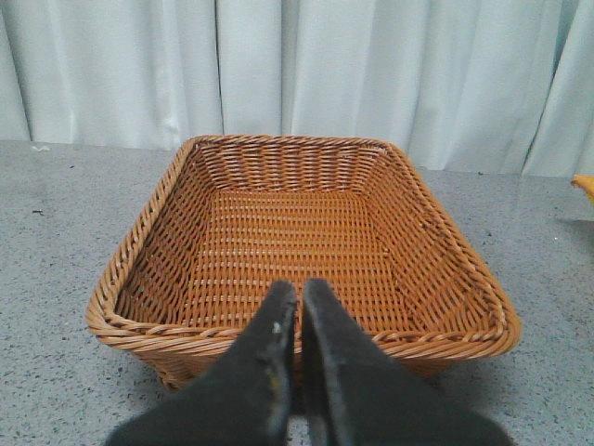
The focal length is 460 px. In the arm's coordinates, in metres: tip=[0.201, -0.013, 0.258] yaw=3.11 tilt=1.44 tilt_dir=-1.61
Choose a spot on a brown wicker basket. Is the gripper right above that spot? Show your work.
Brown wicker basket: pixel (248, 211)
Spot straight below the gripper: below the image
Gap right in the image ≈ -0.034 m
Gap up in the image ≈ 0.330 m
Image right, in the arm's axes = (cos(yaw), sin(yaw)) = (cos(3.11), sin(3.11)) = (-1.000, 0.032)
Image up, in the arm's axes = (-sin(yaw), cos(yaw)) = (-0.032, -1.000)
Move = gap right × image right + gap up × image up = -0.034 × (-1.000, 0.032) + 0.330 × (-0.032, -1.000) = (0.023, -0.331) m
Target = tip + move = (0.201, -0.013) + (0.023, -0.331) = (0.224, -0.344) m
Distance to move = √(0.023² + (-0.331)²) = 0.332 m
Lined up (within 0.02 m)? 0.332 ≥ 0.02, so no
